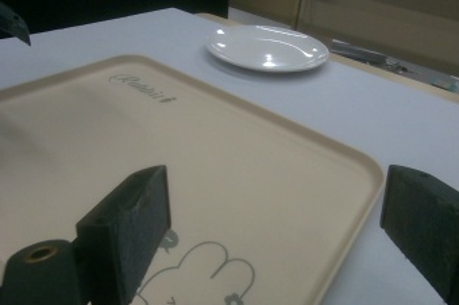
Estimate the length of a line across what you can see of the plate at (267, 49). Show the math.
Real size ≈ 19.5 cm
Edge pixels: (208, 48), (327, 48)
Apparent size = 327 - 208 = 119 px
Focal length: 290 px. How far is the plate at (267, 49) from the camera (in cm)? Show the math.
Depth = focal length × real size / apparent size = 290 × 19.5 / 119 = 47.5 cm
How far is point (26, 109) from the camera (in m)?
0.306
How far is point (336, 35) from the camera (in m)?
1.585
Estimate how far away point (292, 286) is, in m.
0.189
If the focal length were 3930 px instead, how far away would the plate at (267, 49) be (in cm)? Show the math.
Depth = focal length × real size / apparent size = 3930 × 19.5 / 119 = 644.0 cm
